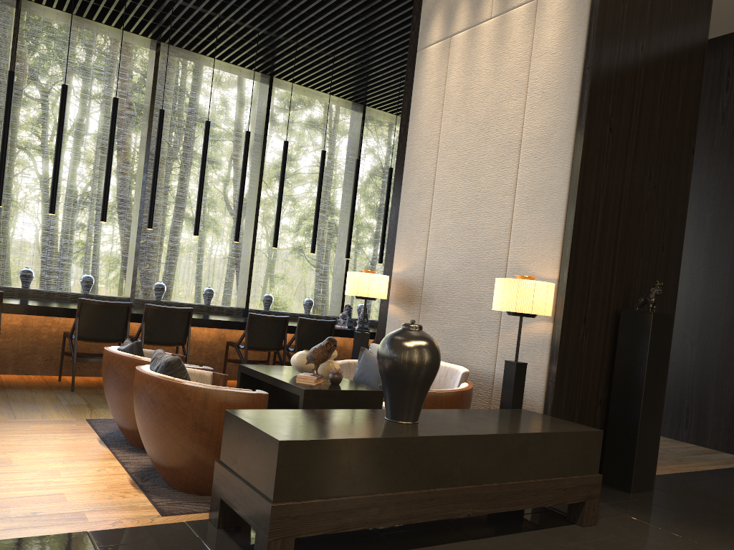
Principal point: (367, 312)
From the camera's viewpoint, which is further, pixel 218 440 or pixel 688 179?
pixel 688 179

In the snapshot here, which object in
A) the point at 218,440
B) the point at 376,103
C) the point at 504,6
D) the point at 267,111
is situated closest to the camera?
the point at 218,440

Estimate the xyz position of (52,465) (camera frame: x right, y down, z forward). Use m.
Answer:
(-1.71, 0.83, 3.46)

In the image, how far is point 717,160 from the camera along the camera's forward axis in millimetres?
6434

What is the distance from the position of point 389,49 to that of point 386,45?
14 centimetres

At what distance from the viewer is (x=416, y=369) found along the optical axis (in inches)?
116

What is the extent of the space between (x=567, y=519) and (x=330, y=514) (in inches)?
63.1

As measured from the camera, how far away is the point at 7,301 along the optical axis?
603cm

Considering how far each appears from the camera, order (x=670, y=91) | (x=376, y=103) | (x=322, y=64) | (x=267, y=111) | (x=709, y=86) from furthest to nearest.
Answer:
(x=376, y=103)
(x=267, y=111)
(x=322, y=64)
(x=709, y=86)
(x=670, y=91)

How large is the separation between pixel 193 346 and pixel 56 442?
10.2 ft

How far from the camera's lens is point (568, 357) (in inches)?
165

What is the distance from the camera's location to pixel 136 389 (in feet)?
10.7

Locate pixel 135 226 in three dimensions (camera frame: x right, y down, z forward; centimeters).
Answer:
(-285, -106, 781)

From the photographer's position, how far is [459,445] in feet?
9.47

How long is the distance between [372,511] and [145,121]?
260 inches

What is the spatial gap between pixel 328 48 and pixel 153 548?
639 cm

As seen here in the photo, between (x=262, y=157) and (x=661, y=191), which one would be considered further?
(x=262, y=157)

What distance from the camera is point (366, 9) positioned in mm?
6390

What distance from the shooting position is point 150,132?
305 inches

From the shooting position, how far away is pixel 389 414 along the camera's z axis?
303 cm

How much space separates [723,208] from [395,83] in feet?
13.8

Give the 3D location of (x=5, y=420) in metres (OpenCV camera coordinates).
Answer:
(-2.46, 0.73, 4.32)
